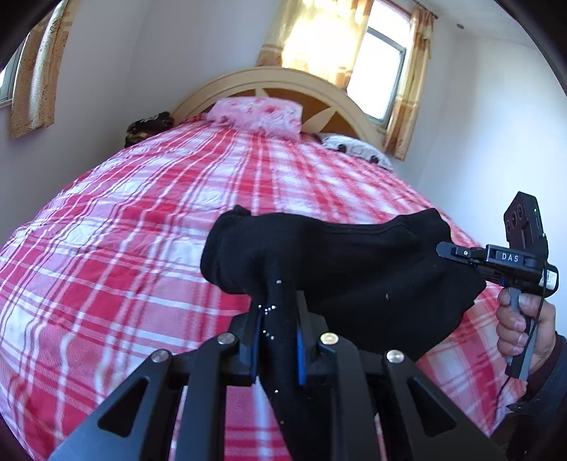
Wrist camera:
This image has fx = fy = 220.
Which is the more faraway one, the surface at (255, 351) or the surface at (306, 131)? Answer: the surface at (306, 131)
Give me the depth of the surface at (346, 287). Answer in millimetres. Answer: ~158 mm
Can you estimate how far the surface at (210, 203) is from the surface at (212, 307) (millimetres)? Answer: ~211 mm
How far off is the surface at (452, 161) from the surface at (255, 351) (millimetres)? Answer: ~2528 mm
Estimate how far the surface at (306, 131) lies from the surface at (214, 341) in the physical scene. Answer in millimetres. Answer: ~1839 mm
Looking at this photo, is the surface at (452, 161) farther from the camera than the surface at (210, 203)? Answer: yep
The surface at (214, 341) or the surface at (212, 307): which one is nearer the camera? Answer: the surface at (214, 341)
